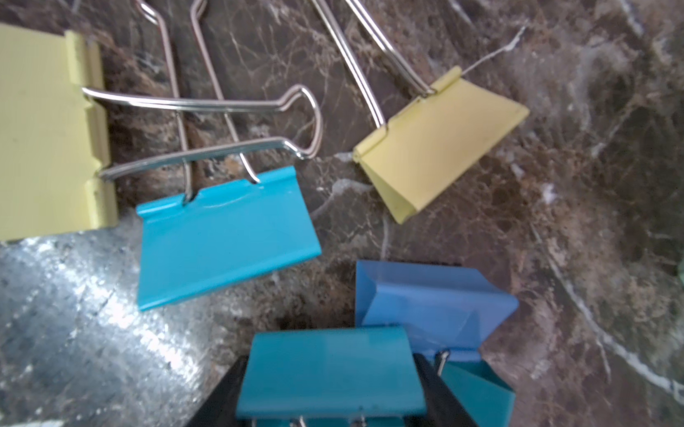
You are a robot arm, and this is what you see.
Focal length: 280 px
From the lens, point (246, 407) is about 69 millimetres away.
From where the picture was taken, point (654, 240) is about 150 millimetres away.
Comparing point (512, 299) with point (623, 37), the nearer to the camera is point (512, 299).
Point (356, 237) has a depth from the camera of 109 millimetres.
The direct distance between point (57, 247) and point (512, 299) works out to 151 millimetres.
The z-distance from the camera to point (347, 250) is 108 millimetres.
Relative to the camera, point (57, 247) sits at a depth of 83 millimetres.
